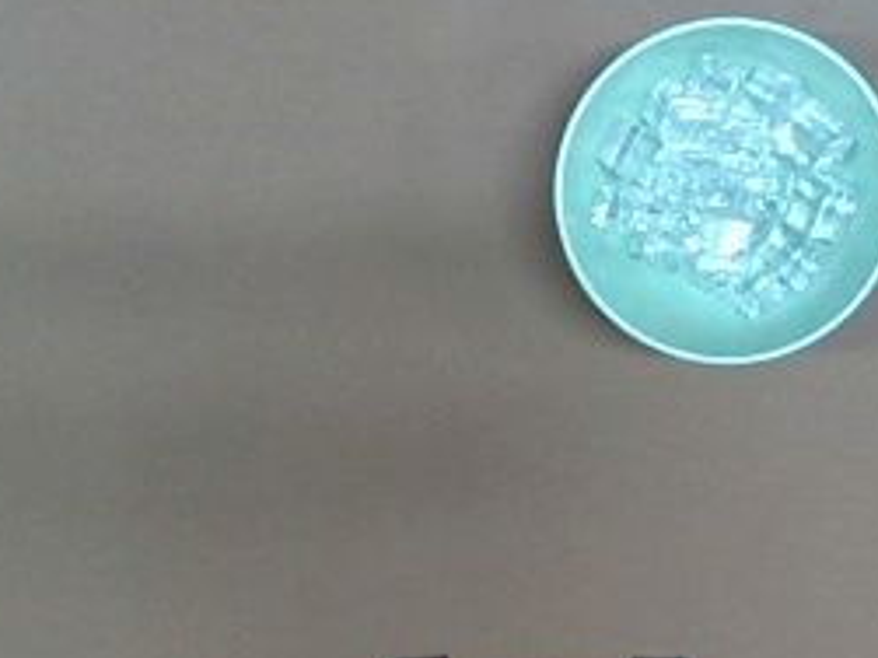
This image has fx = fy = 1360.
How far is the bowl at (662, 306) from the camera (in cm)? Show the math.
Physical size ≈ 13.7 cm
Opposite edges: (727, 19), (727, 362)
Size in the image = 362 − 19 = 343 px
Depth = focal length × physical size / size in the image = 1360 × 13.7 / 343 = 54.3 cm
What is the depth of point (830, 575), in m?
0.602
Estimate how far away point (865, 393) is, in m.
0.589
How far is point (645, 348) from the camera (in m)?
0.588
